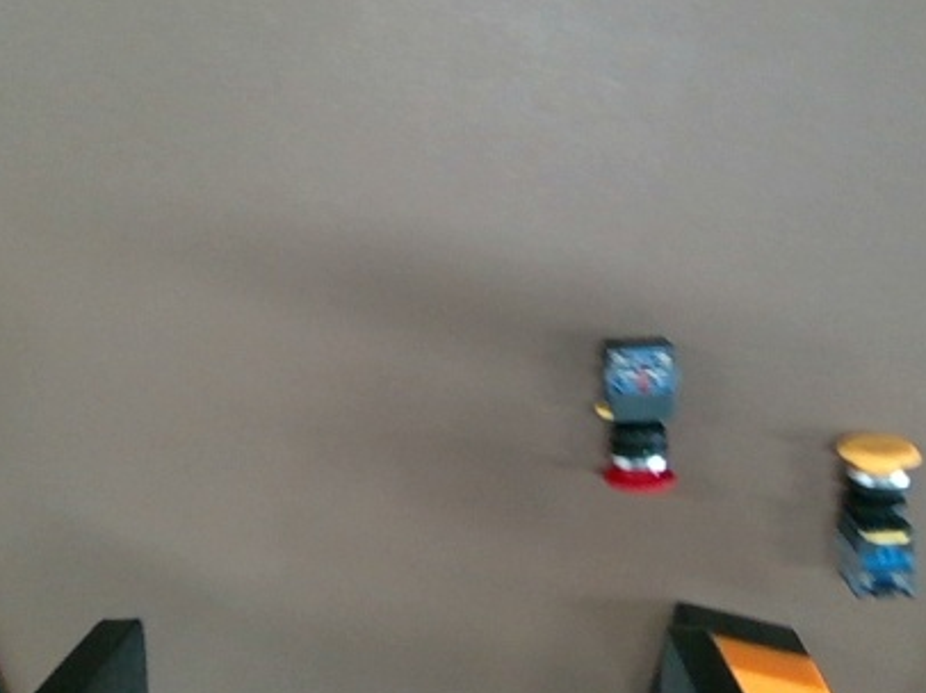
[request] how much further does the gripper need to advance to be level with the yellow-capped button at (879, 454)
[reply] about 28.5 cm
[request] Do I correct left or right to get aligned with the yellow-capped button at (879, 454)?
[reply] right
